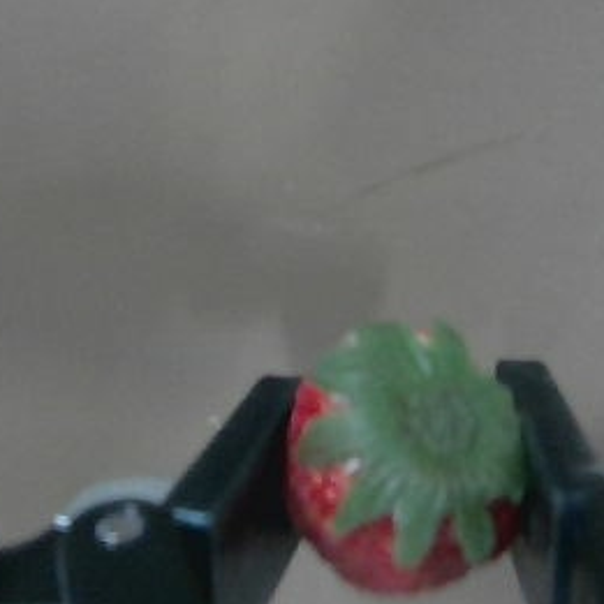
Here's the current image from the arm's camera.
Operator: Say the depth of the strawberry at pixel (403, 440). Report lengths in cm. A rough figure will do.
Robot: 13 cm.
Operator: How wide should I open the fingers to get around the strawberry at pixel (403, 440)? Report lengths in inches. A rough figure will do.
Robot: 1 in.
